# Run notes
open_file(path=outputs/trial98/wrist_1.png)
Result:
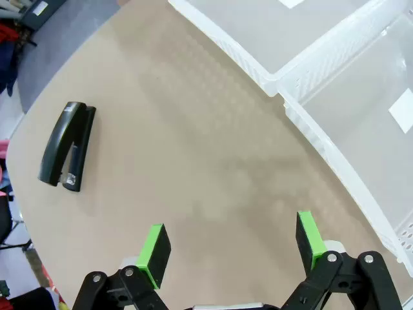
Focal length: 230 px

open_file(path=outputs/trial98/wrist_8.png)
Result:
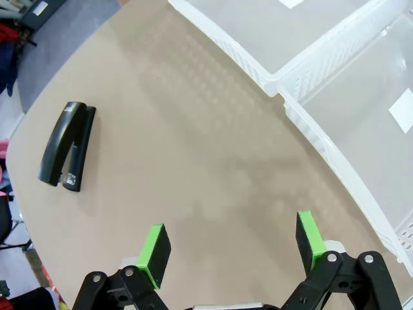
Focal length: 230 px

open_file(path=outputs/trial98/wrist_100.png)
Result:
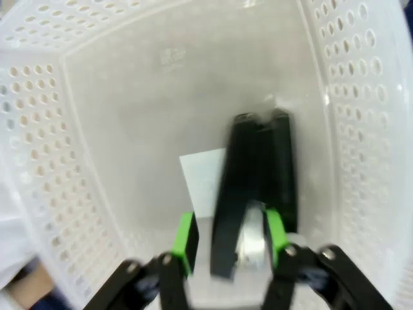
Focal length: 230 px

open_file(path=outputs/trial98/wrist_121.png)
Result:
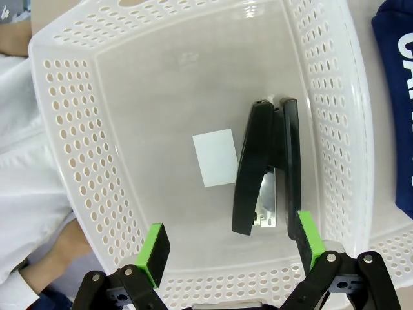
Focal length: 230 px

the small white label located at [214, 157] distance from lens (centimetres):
21.1
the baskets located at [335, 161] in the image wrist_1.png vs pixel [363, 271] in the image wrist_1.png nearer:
pixel [363, 271] in the image wrist_1.png
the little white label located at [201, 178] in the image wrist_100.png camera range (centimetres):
16.6
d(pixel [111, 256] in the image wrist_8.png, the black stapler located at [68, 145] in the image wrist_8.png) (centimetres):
15.4
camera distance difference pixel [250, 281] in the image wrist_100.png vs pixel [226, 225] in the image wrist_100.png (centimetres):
5.0
